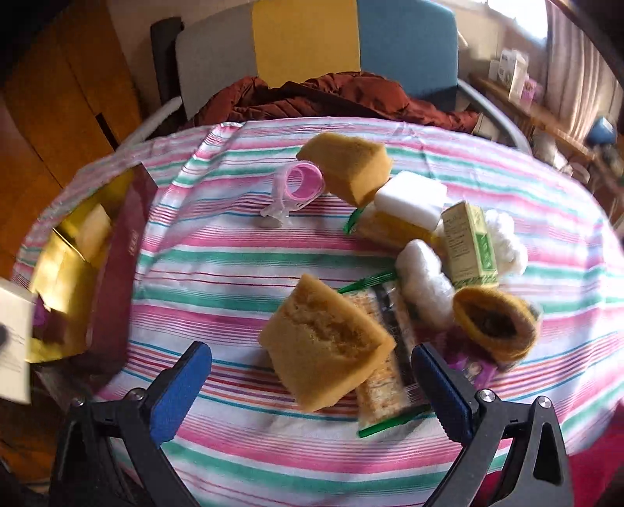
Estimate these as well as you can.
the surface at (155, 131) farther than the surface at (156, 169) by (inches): 15.8
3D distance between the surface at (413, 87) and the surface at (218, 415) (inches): 39.8
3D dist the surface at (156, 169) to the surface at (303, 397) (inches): 16.9
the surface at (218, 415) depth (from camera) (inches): 5.8
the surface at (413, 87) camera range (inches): 24.3
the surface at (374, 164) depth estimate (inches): 7.1
